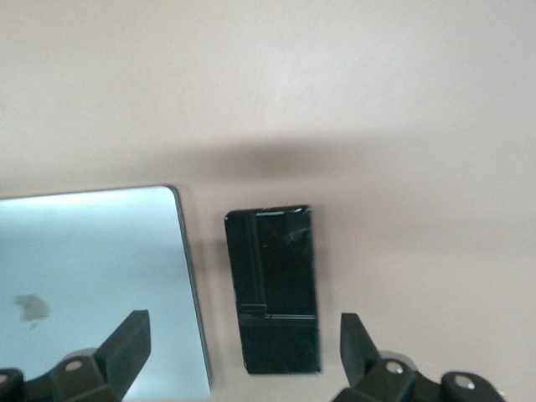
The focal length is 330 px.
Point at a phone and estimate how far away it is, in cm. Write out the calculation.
Pixel: (272, 289)
Opposite edges: (236, 294), (315, 289)
Span in the image = √((315 − 236)² + (294 − 289)²) = 79 px
True span ≈ 6.8 cm
Depth = focal length × true span / span in the image = 330 × 6.8 / 79 = 28.4 cm
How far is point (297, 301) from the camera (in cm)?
27.7
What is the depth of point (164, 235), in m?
0.27
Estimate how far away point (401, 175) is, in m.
0.25
